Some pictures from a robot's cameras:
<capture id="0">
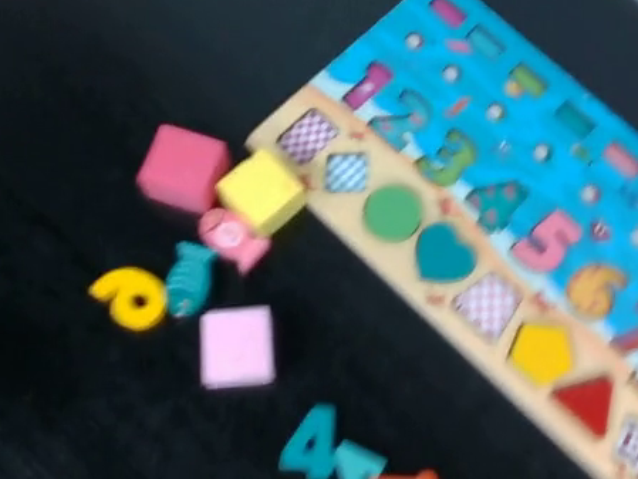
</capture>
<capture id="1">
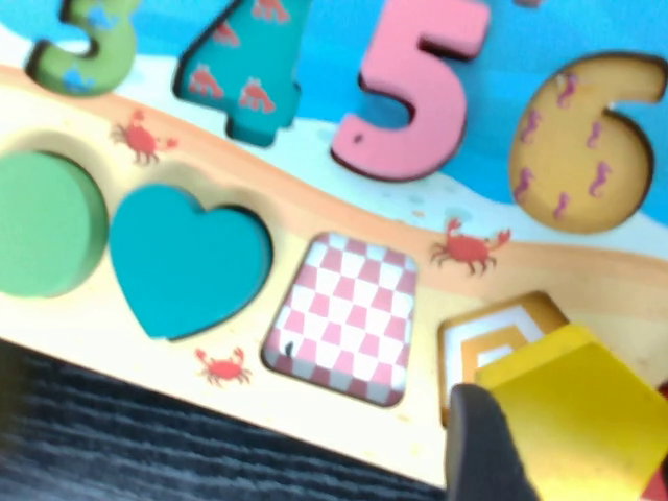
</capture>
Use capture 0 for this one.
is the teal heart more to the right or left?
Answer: right
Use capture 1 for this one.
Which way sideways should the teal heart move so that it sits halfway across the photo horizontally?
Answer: right
